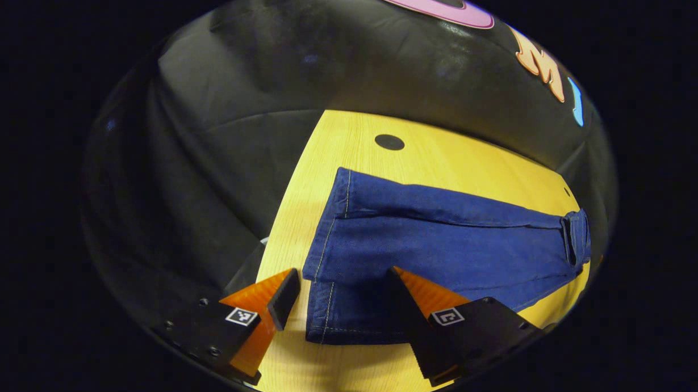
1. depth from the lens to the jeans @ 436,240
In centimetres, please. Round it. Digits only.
18
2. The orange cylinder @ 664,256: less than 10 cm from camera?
can't see any orange cylinder
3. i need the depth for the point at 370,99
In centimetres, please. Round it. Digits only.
36
